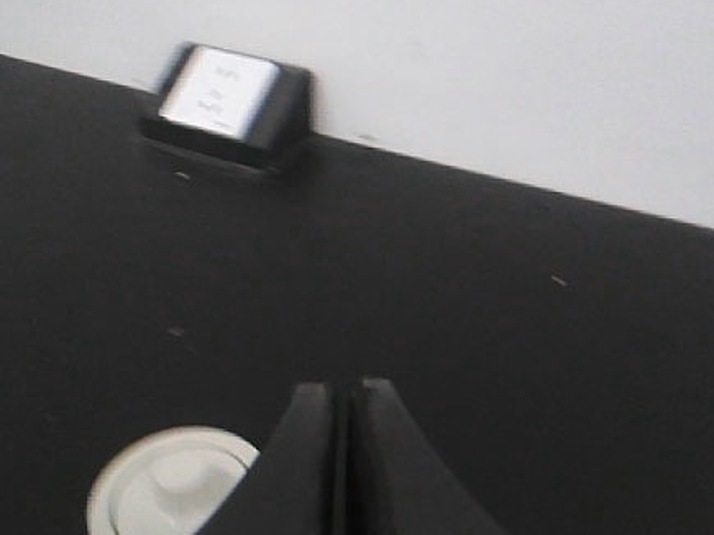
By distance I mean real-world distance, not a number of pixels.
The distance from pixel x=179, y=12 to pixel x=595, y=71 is 0.405 m.
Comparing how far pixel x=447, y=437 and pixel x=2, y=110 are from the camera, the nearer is pixel x=447, y=437.
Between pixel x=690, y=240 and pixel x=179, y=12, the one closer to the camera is pixel x=690, y=240.
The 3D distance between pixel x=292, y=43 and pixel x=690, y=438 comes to 0.483 m.
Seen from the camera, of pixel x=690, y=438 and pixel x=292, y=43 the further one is pixel x=292, y=43.
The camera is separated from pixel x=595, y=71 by 0.647 m.
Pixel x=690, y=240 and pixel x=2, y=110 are 0.665 m apart.
